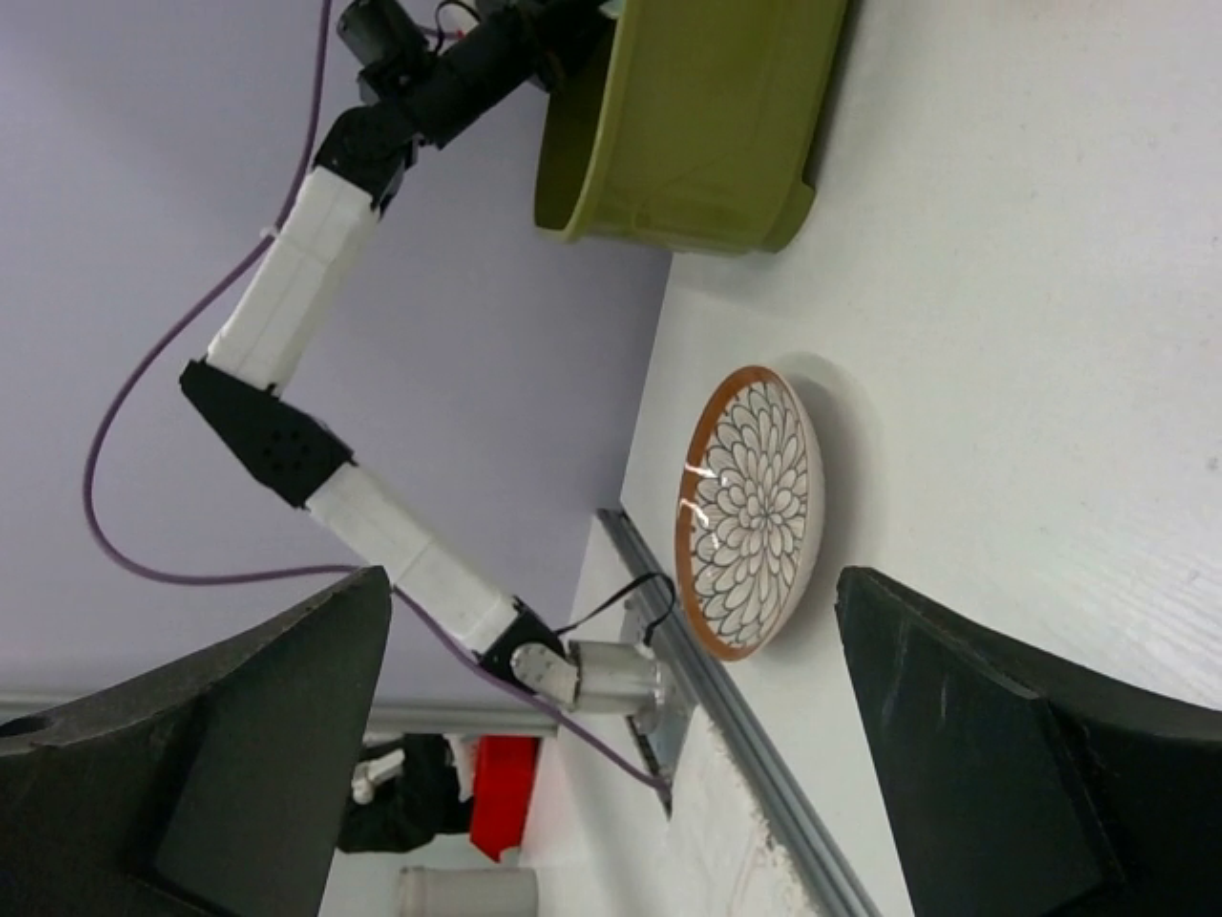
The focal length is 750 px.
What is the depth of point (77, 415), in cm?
77.1
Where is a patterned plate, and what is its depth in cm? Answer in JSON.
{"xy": [749, 530], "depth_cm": 54.5}
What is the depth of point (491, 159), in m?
0.793
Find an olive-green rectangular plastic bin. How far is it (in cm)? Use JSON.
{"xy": [676, 142], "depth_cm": 47.8}
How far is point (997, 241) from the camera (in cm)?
35.5
